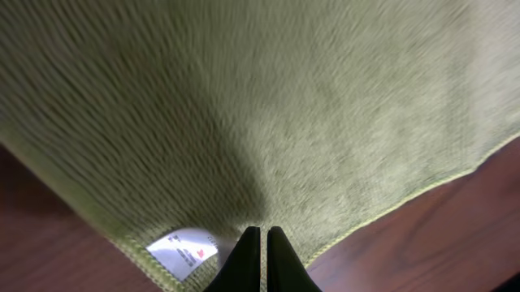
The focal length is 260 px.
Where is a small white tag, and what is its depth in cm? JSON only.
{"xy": [181, 251], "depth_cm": 10.3}
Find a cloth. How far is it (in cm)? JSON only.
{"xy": [217, 116], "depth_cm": 8.4}
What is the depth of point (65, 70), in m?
0.07
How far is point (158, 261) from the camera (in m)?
0.10
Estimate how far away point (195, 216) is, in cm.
9.8
